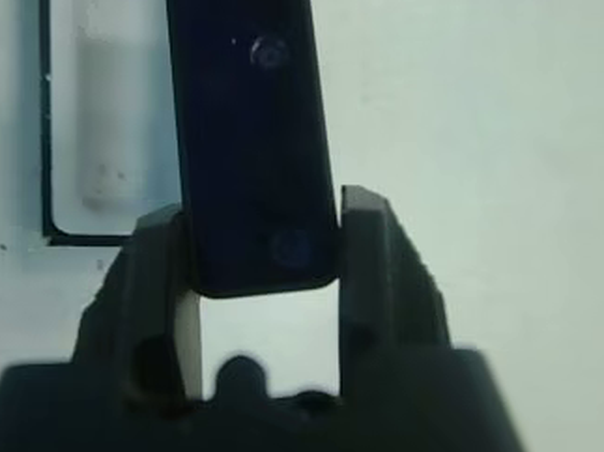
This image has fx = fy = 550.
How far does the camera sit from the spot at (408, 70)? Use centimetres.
Seen from the camera, the spot at (408, 70) lies at a depth of 22.2 centimetres.
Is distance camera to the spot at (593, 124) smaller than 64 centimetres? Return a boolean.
true
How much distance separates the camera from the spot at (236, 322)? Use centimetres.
The depth of the spot at (236, 322) is 20.8 centimetres.
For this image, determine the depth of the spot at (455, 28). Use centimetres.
From the viewpoint of this photo, the spot at (455, 28) is 22.7 centimetres away.
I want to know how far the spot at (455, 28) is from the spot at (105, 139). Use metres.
Measured point to point, the spot at (455, 28) and the spot at (105, 139) are 0.144 metres apart.
